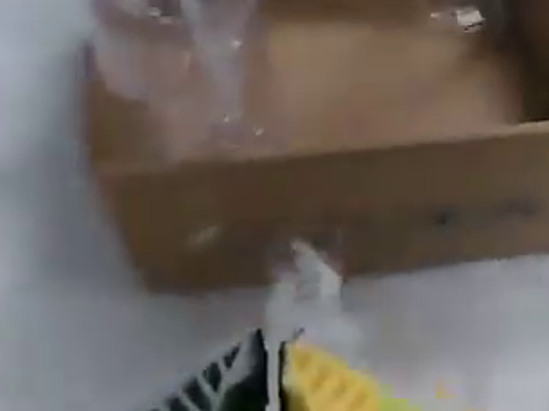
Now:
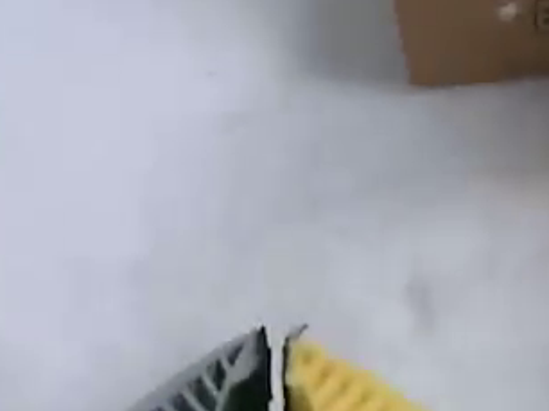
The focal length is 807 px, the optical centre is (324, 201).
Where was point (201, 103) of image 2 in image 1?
out of view
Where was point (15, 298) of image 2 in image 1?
out of view
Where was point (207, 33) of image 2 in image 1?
out of view
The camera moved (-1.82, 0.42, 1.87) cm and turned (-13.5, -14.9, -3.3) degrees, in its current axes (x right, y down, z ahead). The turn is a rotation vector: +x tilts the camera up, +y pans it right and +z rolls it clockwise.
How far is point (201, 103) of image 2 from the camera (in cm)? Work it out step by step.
Match in image 1: out of view, so can't triangulate
Estimated depth ~ 26.1 cm
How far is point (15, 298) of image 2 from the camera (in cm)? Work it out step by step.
Match in image 1: out of view, so can't triangulate
Estimated depth ~ 23.9 cm
